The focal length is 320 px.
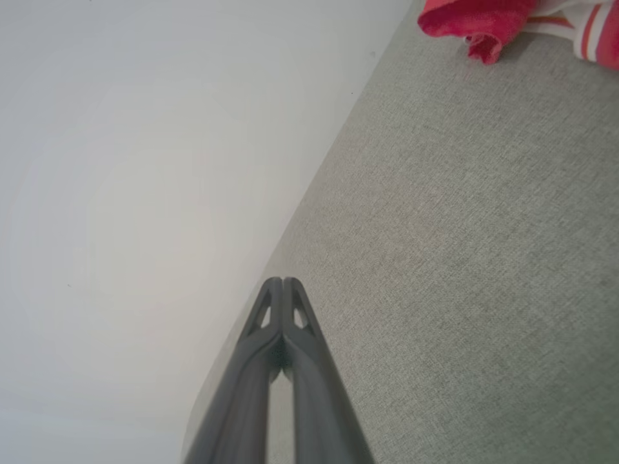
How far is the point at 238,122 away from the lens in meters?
0.487

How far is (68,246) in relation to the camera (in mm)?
518

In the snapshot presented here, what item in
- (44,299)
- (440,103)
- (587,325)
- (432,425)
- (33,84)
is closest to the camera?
(587,325)

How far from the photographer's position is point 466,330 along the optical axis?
162 mm

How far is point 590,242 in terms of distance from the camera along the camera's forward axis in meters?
0.130

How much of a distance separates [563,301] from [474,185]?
0.074m

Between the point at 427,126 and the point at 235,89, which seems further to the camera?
the point at 235,89

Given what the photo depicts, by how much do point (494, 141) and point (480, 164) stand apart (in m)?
0.014

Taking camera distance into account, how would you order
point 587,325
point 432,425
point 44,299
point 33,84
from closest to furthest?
1. point 587,325
2. point 432,425
3. point 33,84
4. point 44,299

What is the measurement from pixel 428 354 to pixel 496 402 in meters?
0.039

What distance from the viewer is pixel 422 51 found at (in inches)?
11.06

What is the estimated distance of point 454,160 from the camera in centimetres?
20.0

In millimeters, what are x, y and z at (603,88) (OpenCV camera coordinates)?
(126, -62, 142)

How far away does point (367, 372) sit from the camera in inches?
8.22

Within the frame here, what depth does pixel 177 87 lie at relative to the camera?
0.437 meters

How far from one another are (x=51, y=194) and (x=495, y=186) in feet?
1.936

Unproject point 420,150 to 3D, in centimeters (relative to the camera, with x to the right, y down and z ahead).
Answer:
(7.8, -5.7, 23.1)

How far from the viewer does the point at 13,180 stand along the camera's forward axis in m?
0.443

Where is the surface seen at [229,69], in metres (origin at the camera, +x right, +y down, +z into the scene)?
(-0.115, -0.234, 0.448)

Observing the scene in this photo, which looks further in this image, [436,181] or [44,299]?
[44,299]

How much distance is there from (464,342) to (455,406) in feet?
0.099

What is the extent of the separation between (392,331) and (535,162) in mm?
117

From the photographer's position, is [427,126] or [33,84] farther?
[33,84]
